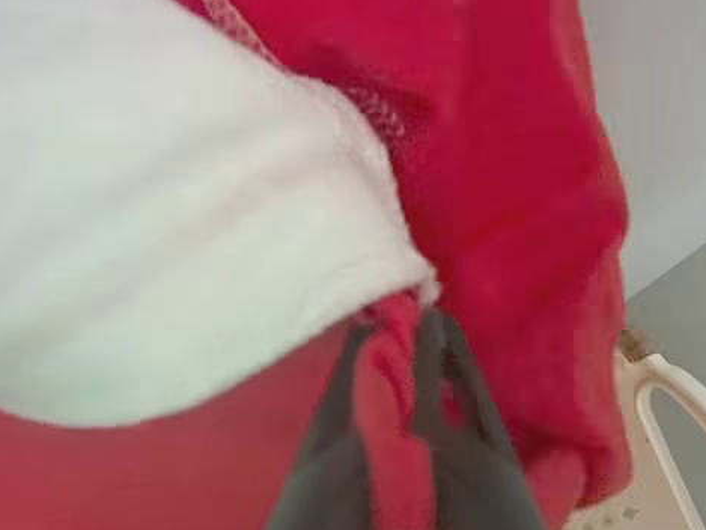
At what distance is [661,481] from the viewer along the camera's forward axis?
0.26 metres

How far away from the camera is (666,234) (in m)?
0.32

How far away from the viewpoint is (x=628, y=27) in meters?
0.17

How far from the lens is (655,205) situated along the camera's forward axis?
0.951 feet

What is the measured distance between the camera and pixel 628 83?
0.644ft

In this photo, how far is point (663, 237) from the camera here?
1.060 ft
